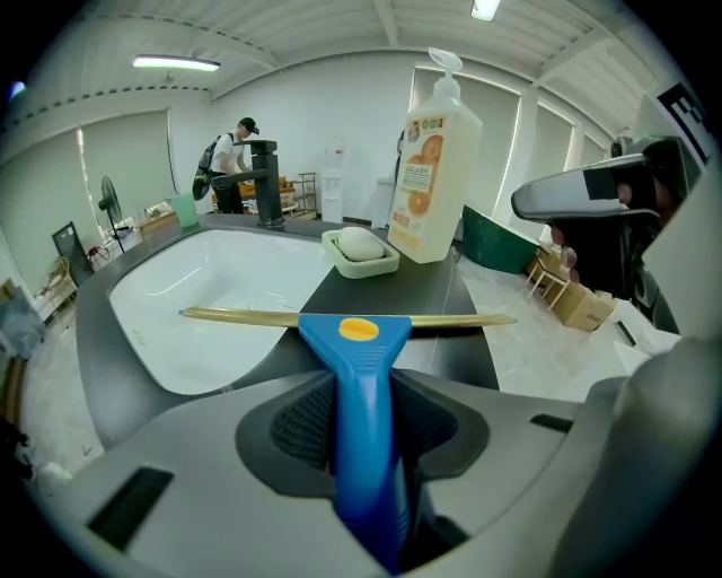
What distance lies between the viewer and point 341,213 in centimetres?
253.6

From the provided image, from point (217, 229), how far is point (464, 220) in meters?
2.674

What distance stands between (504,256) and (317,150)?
11.073 ft

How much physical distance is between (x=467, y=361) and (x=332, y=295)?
0.147 meters

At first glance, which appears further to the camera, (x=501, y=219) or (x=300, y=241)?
(x=501, y=219)

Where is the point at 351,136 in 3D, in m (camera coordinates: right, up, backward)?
(-0.108, 2.379, -2.227)

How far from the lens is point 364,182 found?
2597 mm

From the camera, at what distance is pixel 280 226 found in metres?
0.367

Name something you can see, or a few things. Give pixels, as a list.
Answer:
- blue handle [362,384]

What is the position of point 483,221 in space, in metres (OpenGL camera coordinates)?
(1.580, 0.799, -1.814)

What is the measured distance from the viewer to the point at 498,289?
1.711 meters

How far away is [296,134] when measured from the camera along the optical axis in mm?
2376

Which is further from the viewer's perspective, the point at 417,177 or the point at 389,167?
the point at 389,167

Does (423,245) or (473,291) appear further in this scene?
(473,291)

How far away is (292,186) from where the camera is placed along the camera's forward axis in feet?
8.946

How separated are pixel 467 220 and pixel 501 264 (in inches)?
31.30

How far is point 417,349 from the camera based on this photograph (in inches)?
5.39

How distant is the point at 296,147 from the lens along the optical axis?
2506 mm
